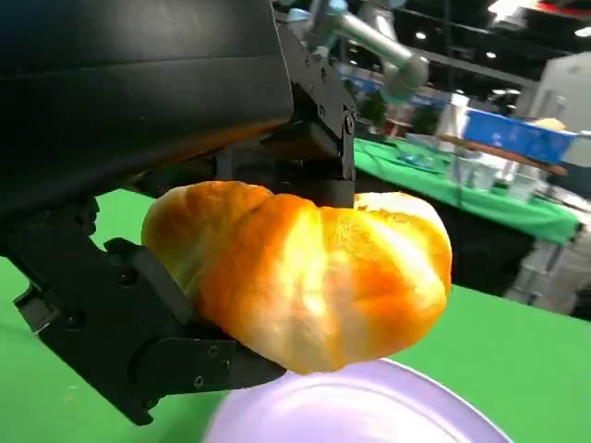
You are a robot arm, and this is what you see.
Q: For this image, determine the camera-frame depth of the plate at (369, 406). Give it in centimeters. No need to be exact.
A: 25cm.
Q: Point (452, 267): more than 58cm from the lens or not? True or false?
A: True.
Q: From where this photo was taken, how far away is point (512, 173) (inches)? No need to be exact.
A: 35in.
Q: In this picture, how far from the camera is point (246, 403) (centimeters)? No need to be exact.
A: 21cm.
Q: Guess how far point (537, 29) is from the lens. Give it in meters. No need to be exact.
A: 3.92m.
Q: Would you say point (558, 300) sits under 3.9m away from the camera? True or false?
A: True.
